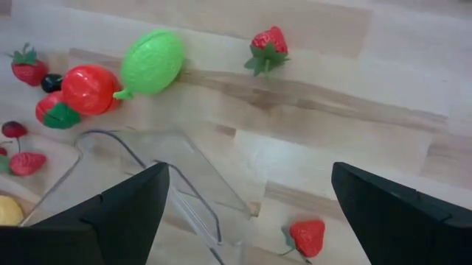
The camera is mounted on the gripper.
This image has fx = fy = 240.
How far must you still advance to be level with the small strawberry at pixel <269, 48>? approx. 11.8 cm
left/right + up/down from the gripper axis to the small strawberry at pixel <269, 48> right: 1.8 cm, up: 5.0 cm
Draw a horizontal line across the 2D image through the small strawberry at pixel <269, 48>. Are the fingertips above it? no
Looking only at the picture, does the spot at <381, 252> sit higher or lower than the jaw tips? lower
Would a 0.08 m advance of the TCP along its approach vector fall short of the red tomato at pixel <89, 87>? yes
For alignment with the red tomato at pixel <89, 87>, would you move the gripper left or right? left
